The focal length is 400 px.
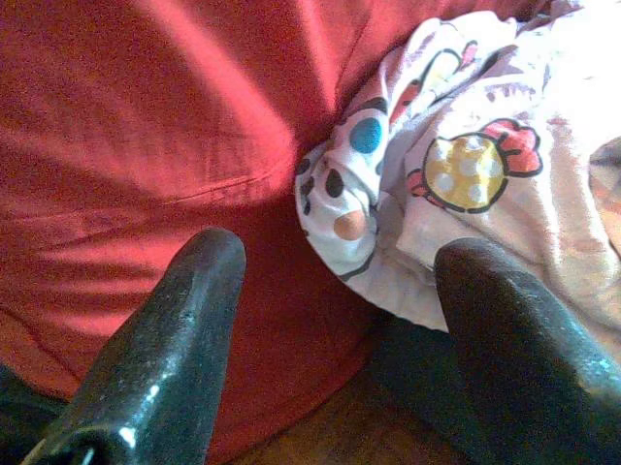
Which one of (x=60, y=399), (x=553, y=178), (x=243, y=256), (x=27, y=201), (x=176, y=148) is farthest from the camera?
(x=60, y=399)

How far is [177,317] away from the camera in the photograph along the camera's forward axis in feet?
0.212

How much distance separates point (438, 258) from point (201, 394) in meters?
0.068

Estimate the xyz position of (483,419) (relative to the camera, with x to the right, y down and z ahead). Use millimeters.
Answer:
(35, 38, 77)

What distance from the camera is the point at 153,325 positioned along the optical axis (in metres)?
0.063

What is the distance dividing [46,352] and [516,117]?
0.388m

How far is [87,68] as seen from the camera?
13.9cm

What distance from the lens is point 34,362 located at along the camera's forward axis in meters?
0.276

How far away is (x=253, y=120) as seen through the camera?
22.2cm

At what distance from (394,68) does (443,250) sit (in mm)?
256

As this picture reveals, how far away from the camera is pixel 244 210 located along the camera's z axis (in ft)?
0.916

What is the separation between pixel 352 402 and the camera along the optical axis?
593 mm

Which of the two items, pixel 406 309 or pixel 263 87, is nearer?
pixel 263 87

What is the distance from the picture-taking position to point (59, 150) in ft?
0.514

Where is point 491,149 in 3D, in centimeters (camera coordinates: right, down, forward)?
(13.8, -6.3, 29.3)

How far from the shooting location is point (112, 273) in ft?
0.754

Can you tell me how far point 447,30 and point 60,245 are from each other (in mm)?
356

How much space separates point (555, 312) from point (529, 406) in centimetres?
1.6

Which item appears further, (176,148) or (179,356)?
(176,148)

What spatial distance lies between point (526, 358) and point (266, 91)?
19.1 cm

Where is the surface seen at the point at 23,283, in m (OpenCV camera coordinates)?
(-0.149, 0.026, 0.203)

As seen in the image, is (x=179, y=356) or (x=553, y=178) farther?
(x=553, y=178)

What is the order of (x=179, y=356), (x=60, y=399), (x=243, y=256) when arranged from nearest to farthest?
(x=179, y=356), (x=243, y=256), (x=60, y=399)
